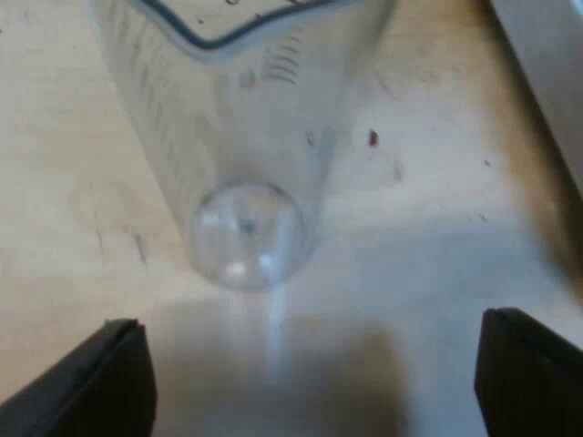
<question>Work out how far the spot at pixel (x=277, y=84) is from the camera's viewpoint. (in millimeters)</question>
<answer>204</answer>
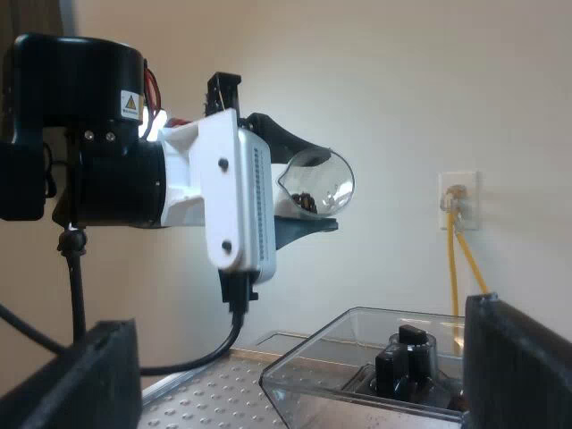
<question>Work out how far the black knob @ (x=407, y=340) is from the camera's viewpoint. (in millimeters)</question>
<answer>391</answer>
